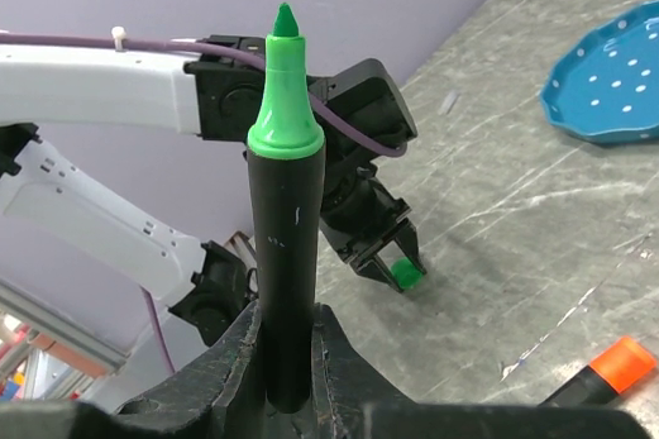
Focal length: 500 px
If the orange cap seen at 628,361 and the green-capped marker seen at 287,139 were packed into a tray keeping their left-to-right order from the photo, which end would the orange cap seen at 628,361 go in, right or left?
a: left b: right
=> b: right
Suppose the green-capped marker seen at 287,139 is dragged straight away from the orange cap seen at 628,361. Which way does it move in the camera's view, right or left?
a: right b: left
=> b: left
